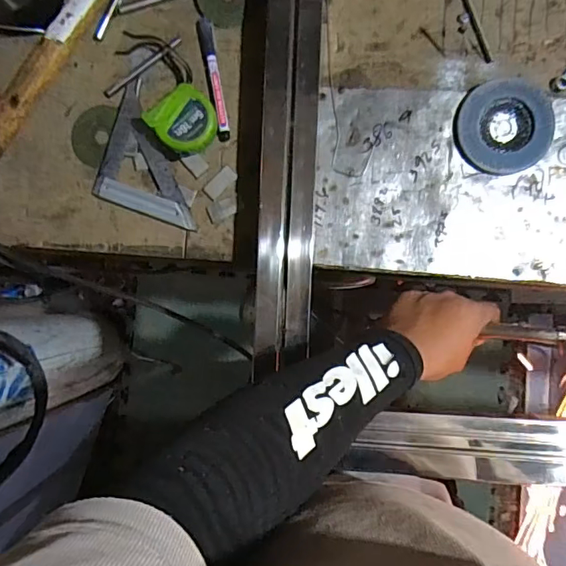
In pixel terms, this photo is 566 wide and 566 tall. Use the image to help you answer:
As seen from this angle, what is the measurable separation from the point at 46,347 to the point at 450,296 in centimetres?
81.6

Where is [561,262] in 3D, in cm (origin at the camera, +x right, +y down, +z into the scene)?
(28.5, -2.1, 50.5)

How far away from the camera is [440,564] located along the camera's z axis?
251 millimetres

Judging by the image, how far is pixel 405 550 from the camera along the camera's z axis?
10.58 inches

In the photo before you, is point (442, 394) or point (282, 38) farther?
point (442, 394)

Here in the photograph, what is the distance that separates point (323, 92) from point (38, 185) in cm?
33.7

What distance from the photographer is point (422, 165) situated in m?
0.520

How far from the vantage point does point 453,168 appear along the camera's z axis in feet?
1.697

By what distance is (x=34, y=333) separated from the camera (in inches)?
39.59

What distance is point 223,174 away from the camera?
545 mm

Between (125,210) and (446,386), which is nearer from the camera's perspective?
(125,210)

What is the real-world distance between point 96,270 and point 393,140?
1.008 m

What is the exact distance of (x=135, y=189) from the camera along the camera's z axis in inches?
21.50

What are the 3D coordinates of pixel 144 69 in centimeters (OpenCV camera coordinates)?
(-15.4, -23.7, 54.9)

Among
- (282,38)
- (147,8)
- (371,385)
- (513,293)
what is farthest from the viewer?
(513,293)

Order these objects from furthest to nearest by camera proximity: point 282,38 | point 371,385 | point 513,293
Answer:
point 513,293
point 282,38
point 371,385

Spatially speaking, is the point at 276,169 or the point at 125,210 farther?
the point at 125,210

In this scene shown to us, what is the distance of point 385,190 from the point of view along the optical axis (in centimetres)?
52.5

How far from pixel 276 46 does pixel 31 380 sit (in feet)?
2.483

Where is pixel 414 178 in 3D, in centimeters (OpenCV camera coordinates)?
(13.9, -11.0, 52.1)

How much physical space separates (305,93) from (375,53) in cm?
9.1

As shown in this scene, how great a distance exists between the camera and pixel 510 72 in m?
0.510

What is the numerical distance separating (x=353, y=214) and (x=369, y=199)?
0.075ft
